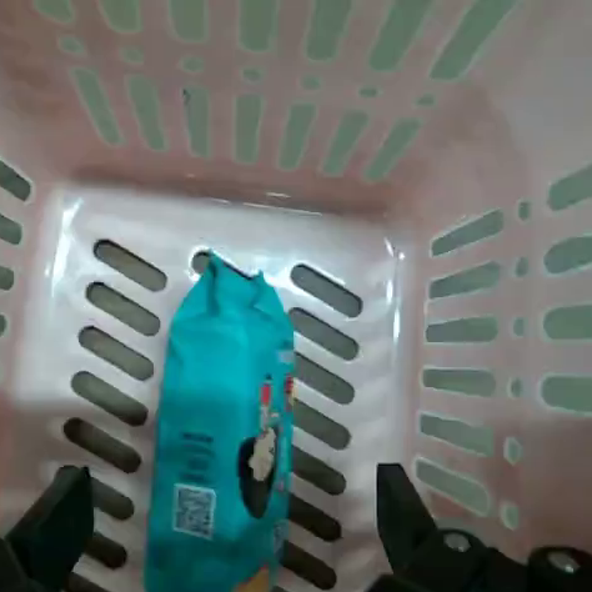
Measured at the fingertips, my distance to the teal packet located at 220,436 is 2 cm.
